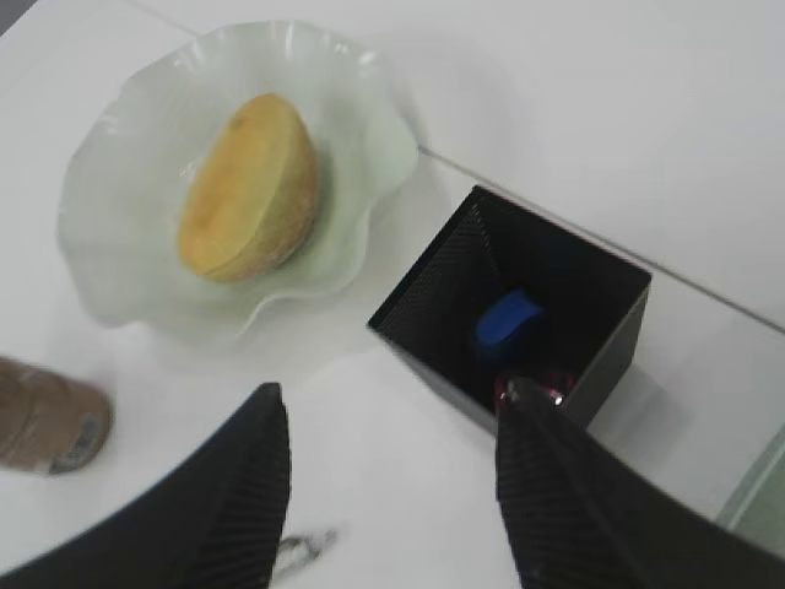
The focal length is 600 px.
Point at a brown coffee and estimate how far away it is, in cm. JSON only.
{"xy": [48, 422], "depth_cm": 31.4}
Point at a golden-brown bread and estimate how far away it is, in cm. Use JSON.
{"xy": [252, 189], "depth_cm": 32.5}
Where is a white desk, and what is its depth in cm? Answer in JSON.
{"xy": [637, 134], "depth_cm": 34.5}
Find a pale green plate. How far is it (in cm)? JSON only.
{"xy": [134, 265], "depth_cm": 36.9}
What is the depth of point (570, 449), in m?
0.089
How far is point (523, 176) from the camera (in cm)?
35.5
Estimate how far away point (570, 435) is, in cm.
9.4
